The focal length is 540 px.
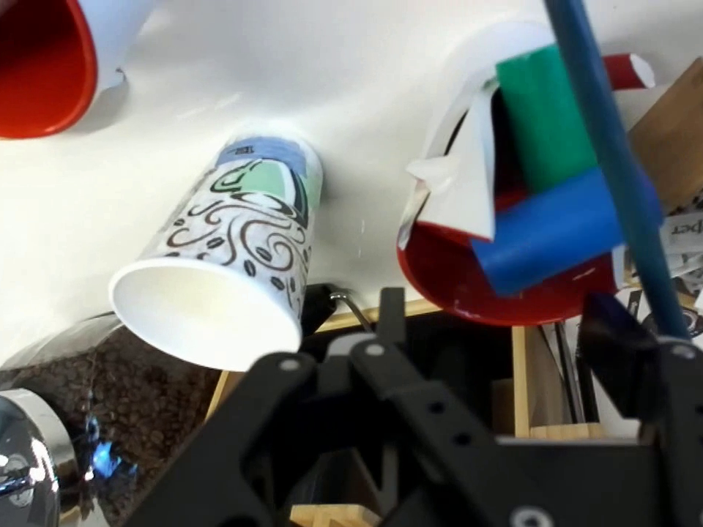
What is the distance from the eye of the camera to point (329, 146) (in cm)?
30.9

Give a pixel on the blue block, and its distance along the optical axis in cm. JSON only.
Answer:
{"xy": [559, 226], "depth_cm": 17.5}

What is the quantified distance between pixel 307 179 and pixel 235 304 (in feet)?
0.256

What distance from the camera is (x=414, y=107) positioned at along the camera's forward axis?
280 mm

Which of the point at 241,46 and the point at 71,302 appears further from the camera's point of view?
the point at 71,302

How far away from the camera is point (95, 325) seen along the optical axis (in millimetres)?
444

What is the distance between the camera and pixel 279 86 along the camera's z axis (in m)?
0.286

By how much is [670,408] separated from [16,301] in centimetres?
55.2

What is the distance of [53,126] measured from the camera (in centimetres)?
18.2

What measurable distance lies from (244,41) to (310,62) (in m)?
0.033

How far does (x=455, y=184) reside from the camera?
17.3 centimetres

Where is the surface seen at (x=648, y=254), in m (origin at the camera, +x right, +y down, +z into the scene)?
(0.083, -0.003, 0.144)

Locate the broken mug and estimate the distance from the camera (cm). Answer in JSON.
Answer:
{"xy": [444, 286], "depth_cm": 22.0}

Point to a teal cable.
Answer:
[617,169]

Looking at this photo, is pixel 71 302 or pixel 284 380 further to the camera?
pixel 71 302

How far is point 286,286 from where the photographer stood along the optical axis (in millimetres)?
246

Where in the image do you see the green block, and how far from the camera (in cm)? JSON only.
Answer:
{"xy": [543, 118], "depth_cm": 19.1}

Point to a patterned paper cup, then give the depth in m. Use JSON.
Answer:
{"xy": [244, 242], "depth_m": 0.241}

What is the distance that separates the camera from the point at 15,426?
38.6 centimetres

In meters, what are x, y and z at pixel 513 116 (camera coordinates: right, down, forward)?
(0.061, -0.055, 0.197)

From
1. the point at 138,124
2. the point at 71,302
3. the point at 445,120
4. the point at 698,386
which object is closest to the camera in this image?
the point at 698,386

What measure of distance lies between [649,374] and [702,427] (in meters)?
0.034
